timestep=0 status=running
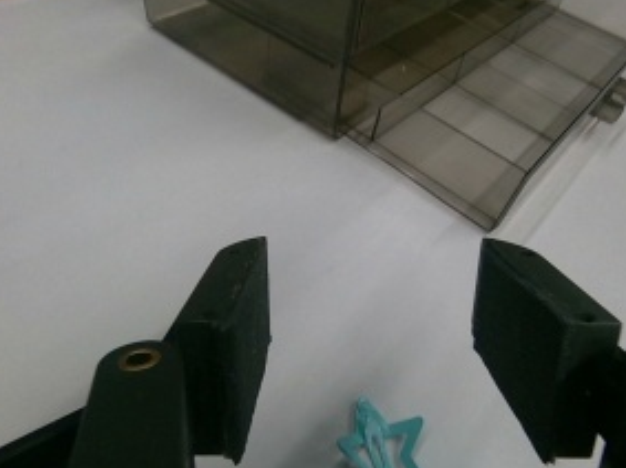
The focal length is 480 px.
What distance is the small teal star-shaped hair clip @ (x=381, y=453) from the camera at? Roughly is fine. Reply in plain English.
I'd say 13 centimeters.
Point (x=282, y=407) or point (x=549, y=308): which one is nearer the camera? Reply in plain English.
Point (x=549, y=308) is closer.
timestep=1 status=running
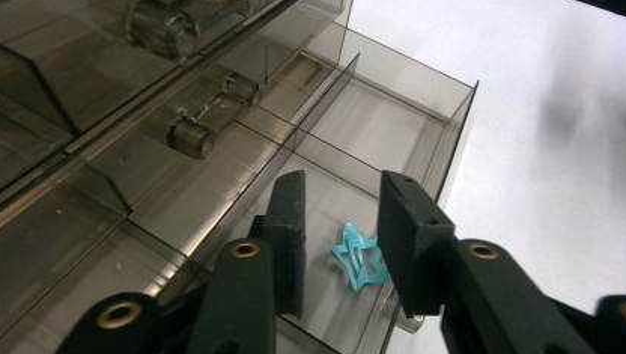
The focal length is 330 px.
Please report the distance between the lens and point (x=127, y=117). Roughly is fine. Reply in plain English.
It's 8 centimeters away.
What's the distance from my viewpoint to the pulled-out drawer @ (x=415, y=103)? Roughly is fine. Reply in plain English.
19 centimeters or so.
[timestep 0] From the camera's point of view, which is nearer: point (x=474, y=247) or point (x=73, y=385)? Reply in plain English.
Point (x=73, y=385) is closer to the camera.
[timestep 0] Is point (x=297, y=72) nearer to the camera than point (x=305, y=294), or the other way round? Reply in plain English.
I'd say point (x=305, y=294).
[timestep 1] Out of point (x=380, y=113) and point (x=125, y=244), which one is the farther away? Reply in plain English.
It's point (x=380, y=113).
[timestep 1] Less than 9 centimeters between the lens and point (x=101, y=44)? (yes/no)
yes
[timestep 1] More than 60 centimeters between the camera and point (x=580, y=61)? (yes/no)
no
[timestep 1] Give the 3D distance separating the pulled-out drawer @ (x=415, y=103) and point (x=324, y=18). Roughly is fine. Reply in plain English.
Best guess: 7 centimeters.
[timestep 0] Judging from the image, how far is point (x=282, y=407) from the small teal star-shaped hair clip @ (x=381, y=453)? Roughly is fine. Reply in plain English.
Somewhere around 3 centimeters.
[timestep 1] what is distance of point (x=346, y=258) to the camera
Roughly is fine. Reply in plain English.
That's 13 centimeters.
